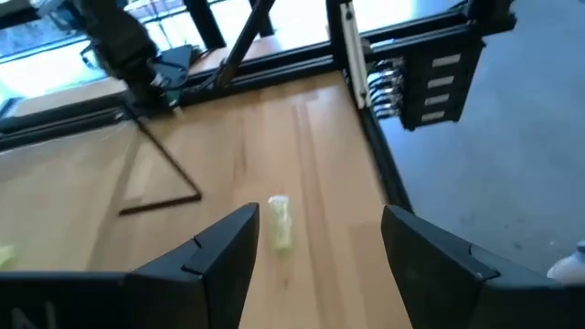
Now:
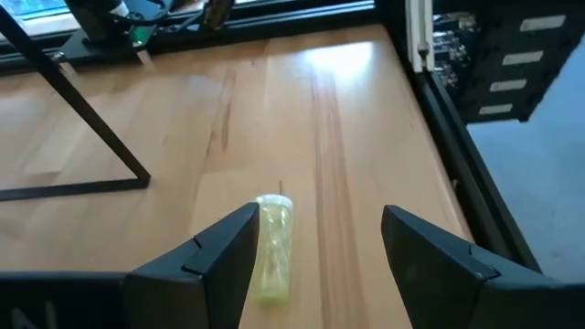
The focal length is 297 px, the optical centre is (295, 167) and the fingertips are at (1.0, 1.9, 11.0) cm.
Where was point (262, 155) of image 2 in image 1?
[269, 172]
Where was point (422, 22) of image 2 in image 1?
[360, 74]
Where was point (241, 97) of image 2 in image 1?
[250, 133]
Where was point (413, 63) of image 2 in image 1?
[358, 102]
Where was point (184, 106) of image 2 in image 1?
[213, 144]
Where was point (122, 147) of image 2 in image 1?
[181, 173]
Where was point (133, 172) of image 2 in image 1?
[191, 189]
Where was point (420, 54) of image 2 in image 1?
[361, 96]
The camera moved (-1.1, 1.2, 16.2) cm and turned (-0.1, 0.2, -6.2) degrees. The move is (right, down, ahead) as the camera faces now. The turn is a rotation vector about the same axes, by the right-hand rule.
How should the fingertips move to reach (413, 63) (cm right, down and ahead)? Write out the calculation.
Match in image 1: (358, 102)
Lens distortion: small
Without the rotation = (358, 102) rotated by (0.1, -0.2, 6.2) degrees = (364, 109)
Shift in x = 364 - 413 = -49 px
Pixels from centre = 364 - 295 = 69 px
Depth = (focal length * move right - pixels from centre * move ahead) / shift = (297 * (-1.1) - 69 * 16.2) / (-49) = (-326.7 - 1117.8) / (-49) = -1444.5 / (-49) = 29.5 cm
Right of the camera: about 11.9 cm
Down from the camera: about -10.5 cm
Offset = (right, down, depth) - fingertips = (11.9, -10.5, 29.5) - (1.0, 1.9, 11.0) = (10.9, -12.4, 18.5) cm
Between the fingers? no
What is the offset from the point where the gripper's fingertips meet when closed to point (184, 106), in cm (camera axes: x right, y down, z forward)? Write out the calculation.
Match in image 1: (213, 144)
Lens distortion: small
Without the rotation = (213, 144) rotated by (0.1, -0.2, 6.2) degrees = (215, 135)
Shift in x = 215 - 184 = 31 px
Pixels from centre = 215 - 295 = -80 px
Depth = (focal length * move right - pixels from centre * move ahead) / shift = (297 * (-1.1) - (-80) * 16.2) / 31 = (-326.7 - (-1296)) / 31 = 969.3 / 31 = 31.3 cm
Right of the camera = (x - centre x) * depth / focal length = (184 - 295) * 31.3 / 297 = -11.7 cm
Down from the camera = (y - centre y) * depth / focal length = (106 - 167) * 31.3 / 297 = -6.4 cm
Offset = (right, down, depth) - fingertips = (-11.7, -6.4, 31.3) - (1.0, 1.9, 11.0) = (-12.7, -8.3, 20.3) cm
Between the fingers? no
